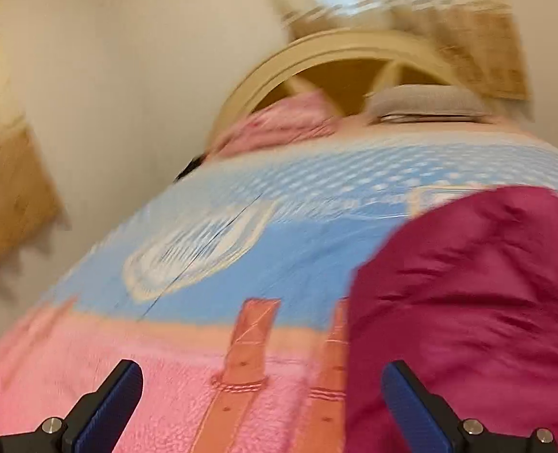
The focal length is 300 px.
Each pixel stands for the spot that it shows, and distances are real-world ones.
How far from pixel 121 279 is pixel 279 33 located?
1.62 m

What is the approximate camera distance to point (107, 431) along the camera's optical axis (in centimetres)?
6.1

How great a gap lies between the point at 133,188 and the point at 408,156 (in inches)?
68.39

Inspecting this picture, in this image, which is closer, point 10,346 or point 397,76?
point 10,346

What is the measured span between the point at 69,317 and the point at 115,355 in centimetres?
21.9

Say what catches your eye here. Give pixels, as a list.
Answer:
- magenta puffer jacket [489, 331]

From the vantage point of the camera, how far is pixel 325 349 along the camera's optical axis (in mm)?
279

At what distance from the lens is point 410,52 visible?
130.2cm

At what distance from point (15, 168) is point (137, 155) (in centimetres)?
95.3

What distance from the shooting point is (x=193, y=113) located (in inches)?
74.01

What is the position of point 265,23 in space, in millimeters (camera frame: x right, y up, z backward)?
(-56, 1236, -1485)

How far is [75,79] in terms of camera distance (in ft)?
4.57

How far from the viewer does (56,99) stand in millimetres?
1273

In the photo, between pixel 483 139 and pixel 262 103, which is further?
pixel 262 103

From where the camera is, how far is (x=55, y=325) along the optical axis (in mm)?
436

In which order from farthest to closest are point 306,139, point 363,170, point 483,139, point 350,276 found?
1. point 306,139
2. point 483,139
3. point 363,170
4. point 350,276

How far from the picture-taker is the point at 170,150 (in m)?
2.06

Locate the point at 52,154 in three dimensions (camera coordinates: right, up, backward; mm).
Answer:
(-1238, 466, -1275)
